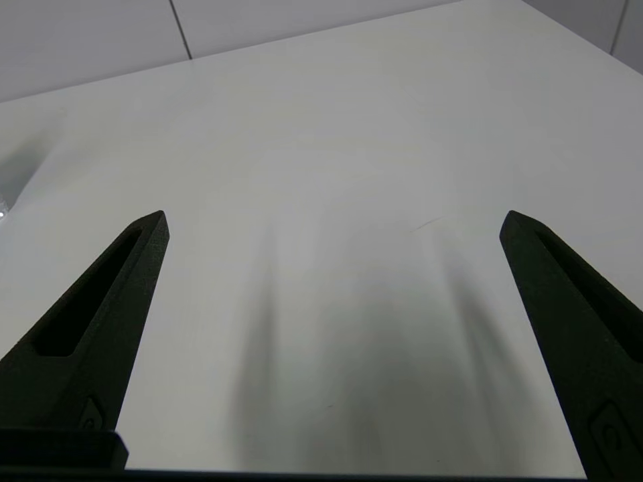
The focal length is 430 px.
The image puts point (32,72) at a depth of 50.8 centimeters.
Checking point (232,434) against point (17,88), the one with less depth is point (232,434).
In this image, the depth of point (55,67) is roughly 51.0 centimeters.
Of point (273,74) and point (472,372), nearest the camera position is point (472,372).
